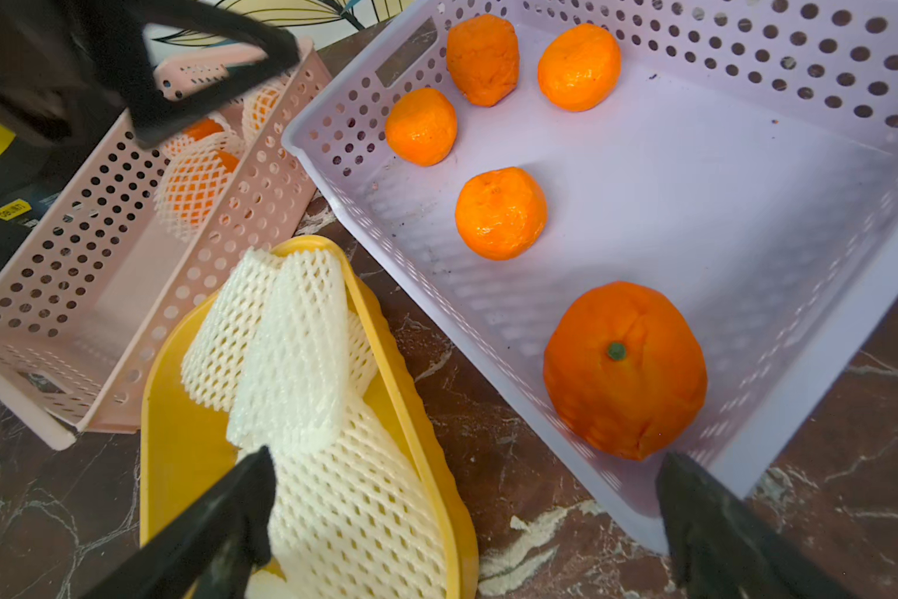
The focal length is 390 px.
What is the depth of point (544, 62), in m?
0.31
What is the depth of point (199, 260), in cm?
29.6
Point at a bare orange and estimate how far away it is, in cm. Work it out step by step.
Position in the image: (500, 203)
Opposite edges: (456, 224), (546, 205)
Span in the image = √((546 - 456)² + (224 - 205)²) = 92 px
Physical span ≈ 6.1 cm
Depth = focal length · physical span / span in the image = 390 · 6.1 / 92 = 25.9 cm
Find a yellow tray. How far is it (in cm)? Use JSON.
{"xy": [189, 453], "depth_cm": 26.1}
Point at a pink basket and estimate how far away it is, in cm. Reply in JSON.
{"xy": [65, 329], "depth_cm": 41.8}
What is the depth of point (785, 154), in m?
0.25
